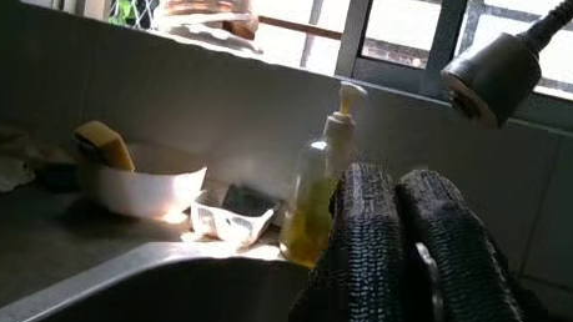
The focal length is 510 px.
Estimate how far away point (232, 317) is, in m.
0.482
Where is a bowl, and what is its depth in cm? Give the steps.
Pixel: (164, 186)
Edges: (77, 172), (200, 188)
Apparent size = √((200 - 77)² + (188 - 172)²) = 124 px
True size ≈ 12.1 cm
Distance = focal length · true size / apparent size = 510 · 12.1 / 124 = 49.8 cm
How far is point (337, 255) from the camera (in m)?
0.068
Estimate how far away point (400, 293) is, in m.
0.063
